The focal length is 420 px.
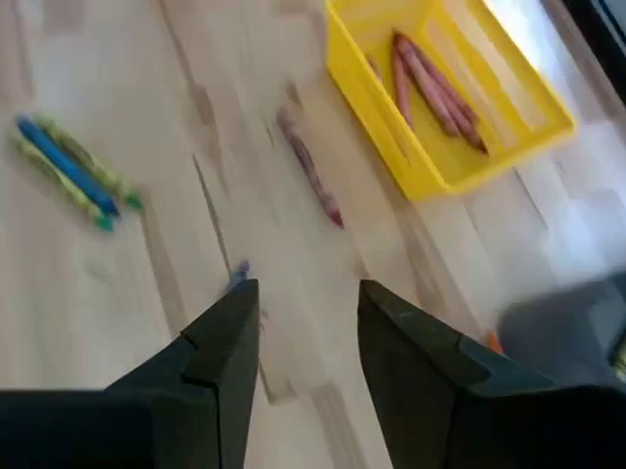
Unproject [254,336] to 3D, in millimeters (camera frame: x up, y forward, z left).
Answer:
(-21, 88, 12)

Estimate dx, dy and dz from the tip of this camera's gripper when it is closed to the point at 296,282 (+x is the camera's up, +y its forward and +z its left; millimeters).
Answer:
(-13, 161, 12)

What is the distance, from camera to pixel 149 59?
294 mm

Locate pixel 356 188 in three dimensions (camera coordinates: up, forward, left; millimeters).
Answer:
(32, 300, -30)

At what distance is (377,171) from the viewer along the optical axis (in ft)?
1.009

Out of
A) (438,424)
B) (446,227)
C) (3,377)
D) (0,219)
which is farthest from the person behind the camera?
(446,227)

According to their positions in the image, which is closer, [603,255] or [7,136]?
[7,136]

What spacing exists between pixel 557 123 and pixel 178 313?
0.271 m

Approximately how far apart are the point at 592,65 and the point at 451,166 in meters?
0.184

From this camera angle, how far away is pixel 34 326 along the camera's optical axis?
0.229 m

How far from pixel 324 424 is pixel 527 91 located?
25.5cm

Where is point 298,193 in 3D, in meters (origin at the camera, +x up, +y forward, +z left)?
(0.028, 0.289, 0.011)

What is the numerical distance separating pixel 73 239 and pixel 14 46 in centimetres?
14.9

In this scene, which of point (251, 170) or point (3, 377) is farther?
point (251, 170)

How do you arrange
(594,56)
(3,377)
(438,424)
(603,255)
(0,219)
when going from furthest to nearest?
(594,56)
(603,255)
(0,219)
(3,377)
(438,424)

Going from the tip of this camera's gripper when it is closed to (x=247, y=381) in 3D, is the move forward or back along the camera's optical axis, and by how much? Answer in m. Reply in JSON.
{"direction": "back", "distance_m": 0.028}

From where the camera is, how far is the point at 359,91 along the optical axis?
11.45 inches

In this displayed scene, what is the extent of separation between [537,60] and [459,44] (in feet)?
0.314

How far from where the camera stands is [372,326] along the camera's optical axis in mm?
93

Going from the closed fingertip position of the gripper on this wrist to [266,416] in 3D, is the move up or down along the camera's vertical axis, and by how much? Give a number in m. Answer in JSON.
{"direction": "down", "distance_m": 0.088}

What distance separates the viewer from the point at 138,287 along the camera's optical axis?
0.814 ft

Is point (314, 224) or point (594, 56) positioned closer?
point (314, 224)

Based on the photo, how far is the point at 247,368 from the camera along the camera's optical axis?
0.265 feet

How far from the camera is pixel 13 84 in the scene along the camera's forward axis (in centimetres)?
26.6

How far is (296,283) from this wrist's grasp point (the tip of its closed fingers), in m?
0.162

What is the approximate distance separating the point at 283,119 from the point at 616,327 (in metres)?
0.273

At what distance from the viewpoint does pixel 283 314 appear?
0.263m
